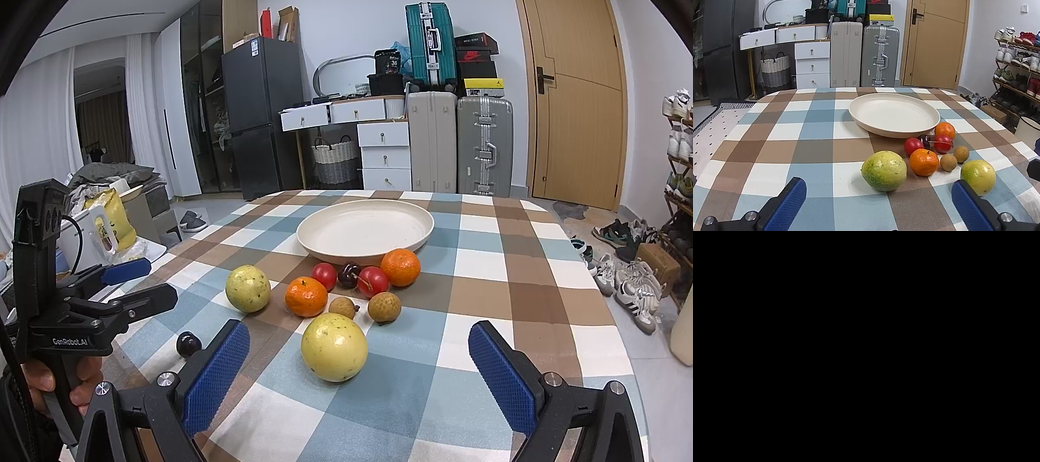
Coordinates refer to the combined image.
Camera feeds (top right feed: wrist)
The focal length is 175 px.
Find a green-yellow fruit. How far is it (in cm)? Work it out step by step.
Pixel: (885, 171)
Edges: (870, 185), (900, 155)
Size in the image = sqrt((900 - 870)**2 + (185 - 155)**2) = 42 px
Physical size ~ 5.6 cm
Depth = focal length * physical size / size in the image = 175 * 5.6 / 42 = 23.3 cm
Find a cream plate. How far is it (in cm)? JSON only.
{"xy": [895, 115], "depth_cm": 44.7}
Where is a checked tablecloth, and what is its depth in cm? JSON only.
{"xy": [815, 166], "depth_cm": 27.0}
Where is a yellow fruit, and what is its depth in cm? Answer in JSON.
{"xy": [978, 177], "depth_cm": 21.2}
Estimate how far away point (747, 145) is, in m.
0.288
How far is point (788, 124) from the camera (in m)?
0.378
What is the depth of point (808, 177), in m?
0.247
